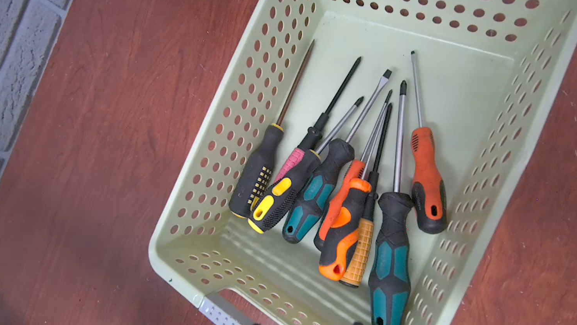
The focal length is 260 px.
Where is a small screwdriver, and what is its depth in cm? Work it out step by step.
Location: (429, 190)
Edges: (412, 51), (433, 233)
Apparent size = √((433 - 412)² + (233 - 51)²) = 183 px
Actual size ≈ 15.9 cm
Distance = focal length × actual size / apparent size = 260 × 15.9 / 183 = 22.6 cm
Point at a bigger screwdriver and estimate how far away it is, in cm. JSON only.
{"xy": [312, 137], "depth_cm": 25.8}
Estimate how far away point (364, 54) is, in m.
0.265
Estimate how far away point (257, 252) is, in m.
0.271
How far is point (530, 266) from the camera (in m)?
0.205
